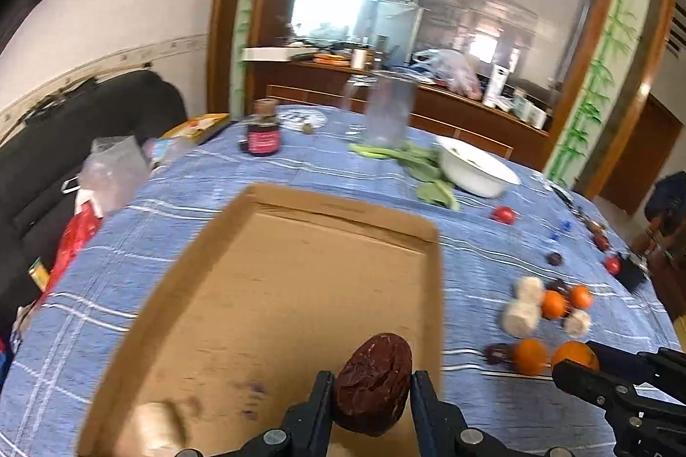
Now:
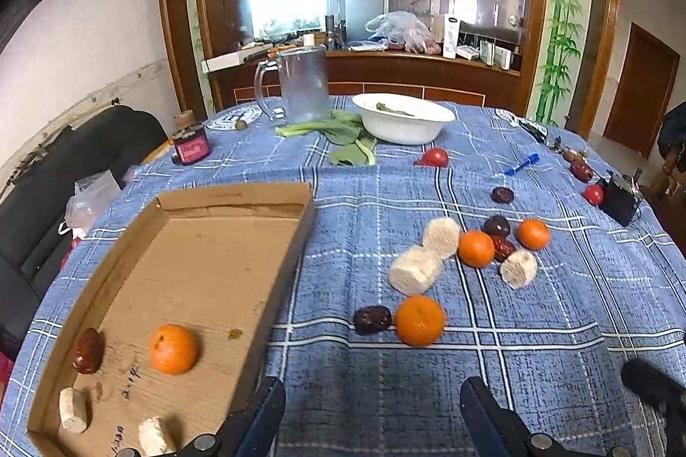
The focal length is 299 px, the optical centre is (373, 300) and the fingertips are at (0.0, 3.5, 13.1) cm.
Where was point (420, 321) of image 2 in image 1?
[537, 357]
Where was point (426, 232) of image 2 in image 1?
[522, 286]
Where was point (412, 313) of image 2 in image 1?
[531, 352]
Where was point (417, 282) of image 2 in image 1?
[527, 328]
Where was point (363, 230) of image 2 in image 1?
[468, 274]
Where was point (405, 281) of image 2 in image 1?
[518, 326]
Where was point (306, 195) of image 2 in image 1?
[432, 232]
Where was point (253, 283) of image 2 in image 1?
[388, 307]
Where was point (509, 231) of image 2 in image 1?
[566, 292]
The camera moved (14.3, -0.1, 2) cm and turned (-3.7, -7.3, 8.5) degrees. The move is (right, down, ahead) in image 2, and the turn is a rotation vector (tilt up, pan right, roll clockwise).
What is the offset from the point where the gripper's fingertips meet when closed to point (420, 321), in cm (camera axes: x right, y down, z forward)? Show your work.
Match in image 1: (537, 357)
Lens distortion: too large to triangulate
Depth ≈ 18.4 cm
Right of the camera = (x - centre x) × depth / focal length = (420 - 373) × 18.4 / 299 = 2.9 cm
Down from the camera = (y - centre y) × depth / focal length = (321 - 300) × 18.4 / 299 = 1.3 cm
Offset = (right, down, depth) - fingertips = (2.9, 1.3, 18.4) - (0.0, 3.5, 13.1) = (2.9, -2.2, 5.3) cm
Would closing now pinch that exact spot? no
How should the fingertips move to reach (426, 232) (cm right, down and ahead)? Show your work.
Match in image 1: (522, 286)
Lens distortion: too large to triangulate
Depth ≈ 24.4 cm
Right of the camera ≈ 4.5 cm
Down from the camera ≈ -5.8 cm
Offset = (right, down, depth) - fingertips = (4.5, -5.8, 24.4) - (0.0, 3.5, 13.1) = (4.5, -9.3, 11.3) cm
Would closing now pinch that exact spot? no
